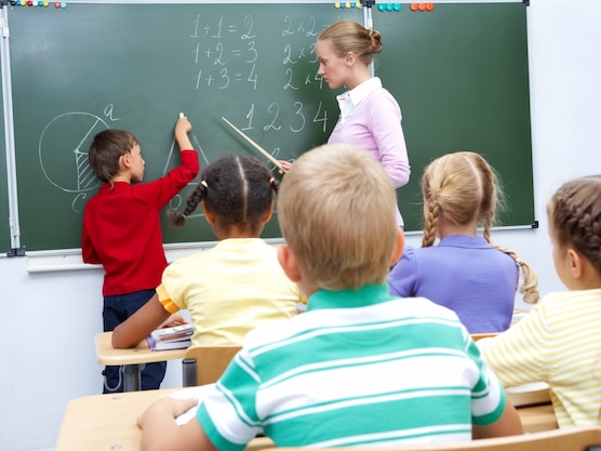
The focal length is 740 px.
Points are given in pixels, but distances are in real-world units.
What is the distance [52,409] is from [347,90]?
220 centimetres

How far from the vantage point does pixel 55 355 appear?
3694 mm

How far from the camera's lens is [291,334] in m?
1.04

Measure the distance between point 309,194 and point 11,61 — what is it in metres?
2.89

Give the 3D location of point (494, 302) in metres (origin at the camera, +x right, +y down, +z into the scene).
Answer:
(0.57, 0.23, 2.16)

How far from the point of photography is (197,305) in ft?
7.04

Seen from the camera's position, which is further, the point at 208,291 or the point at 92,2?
the point at 92,2

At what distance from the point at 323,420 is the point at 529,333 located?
0.61 m

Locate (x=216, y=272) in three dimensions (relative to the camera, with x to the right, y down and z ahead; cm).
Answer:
(-24, 14, 215)

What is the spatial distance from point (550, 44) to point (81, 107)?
2.61m

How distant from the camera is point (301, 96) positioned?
3.81 meters

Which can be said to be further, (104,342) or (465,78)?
(465,78)

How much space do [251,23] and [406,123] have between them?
0.98 metres

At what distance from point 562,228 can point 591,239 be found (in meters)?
0.09

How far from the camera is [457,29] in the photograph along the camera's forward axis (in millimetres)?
4021

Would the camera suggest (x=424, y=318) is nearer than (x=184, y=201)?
Yes

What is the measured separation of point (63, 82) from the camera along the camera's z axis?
357 centimetres

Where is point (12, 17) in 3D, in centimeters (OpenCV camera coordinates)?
(-135, -98, 349)

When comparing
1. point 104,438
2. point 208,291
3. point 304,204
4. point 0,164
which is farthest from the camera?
point 0,164

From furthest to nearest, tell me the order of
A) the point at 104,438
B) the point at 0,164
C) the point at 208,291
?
the point at 0,164
the point at 208,291
the point at 104,438

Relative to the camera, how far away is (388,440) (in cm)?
101

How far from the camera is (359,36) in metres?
3.52

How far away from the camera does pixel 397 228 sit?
1121mm
